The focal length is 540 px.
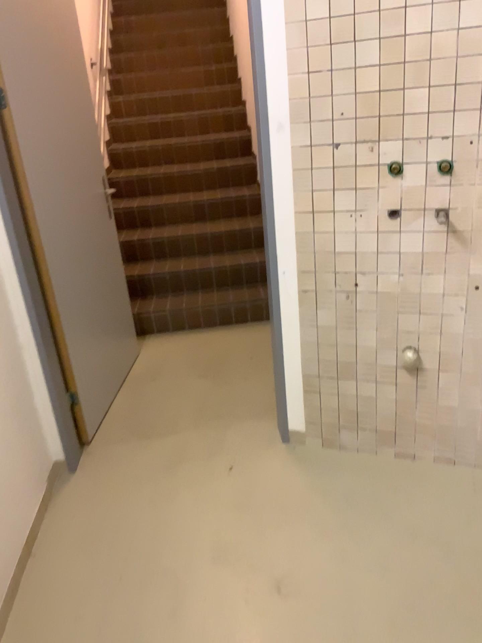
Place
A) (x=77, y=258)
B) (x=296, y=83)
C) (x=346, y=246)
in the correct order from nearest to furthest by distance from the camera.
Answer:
(x=296, y=83) < (x=346, y=246) < (x=77, y=258)

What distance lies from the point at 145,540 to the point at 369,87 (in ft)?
5.59

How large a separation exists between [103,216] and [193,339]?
100 centimetres

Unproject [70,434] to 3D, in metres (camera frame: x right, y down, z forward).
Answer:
(-0.71, 0.50, 2.24)

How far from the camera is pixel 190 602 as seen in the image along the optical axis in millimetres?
1664

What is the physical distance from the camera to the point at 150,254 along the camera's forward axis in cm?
394

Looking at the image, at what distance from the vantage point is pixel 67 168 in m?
2.43

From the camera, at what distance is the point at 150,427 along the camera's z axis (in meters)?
2.60

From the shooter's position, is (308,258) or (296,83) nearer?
(296,83)

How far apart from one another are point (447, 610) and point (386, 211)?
1.24 m

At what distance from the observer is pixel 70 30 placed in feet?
8.38

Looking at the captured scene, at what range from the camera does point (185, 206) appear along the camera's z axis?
4109 millimetres

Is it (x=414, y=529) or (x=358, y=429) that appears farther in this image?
(x=358, y=429)

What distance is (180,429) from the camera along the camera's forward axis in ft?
8.39

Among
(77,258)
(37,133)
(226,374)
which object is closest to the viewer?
(37,133)

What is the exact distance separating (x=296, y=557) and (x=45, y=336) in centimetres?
123

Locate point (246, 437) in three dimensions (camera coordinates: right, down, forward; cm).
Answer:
(3, 56, 245)

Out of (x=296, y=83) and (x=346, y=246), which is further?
(x=346, y=246)

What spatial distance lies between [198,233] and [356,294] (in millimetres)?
2256

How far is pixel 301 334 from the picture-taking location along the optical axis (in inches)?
82.9

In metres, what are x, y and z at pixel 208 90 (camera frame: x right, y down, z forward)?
(-0.29, -2.03, 4.88)

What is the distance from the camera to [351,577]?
1.70m

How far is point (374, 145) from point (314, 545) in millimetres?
1350
